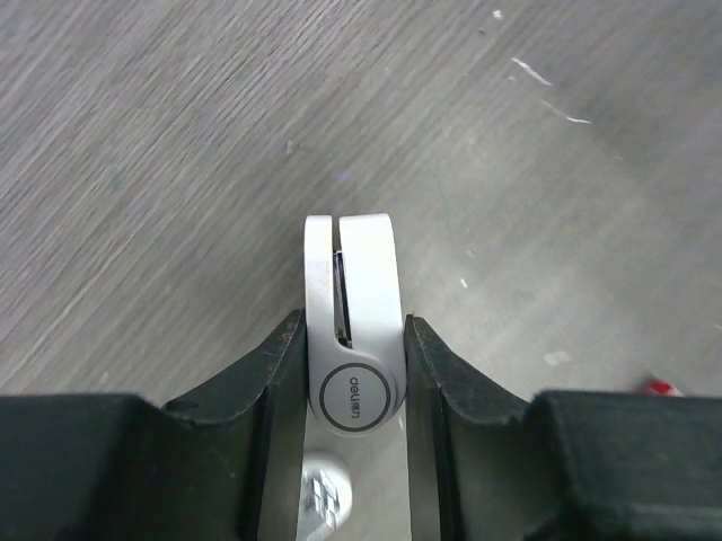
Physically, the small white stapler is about 0.064 meters in length.
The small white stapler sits 0.128 meters from the camera.
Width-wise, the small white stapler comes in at 0.028 meters.
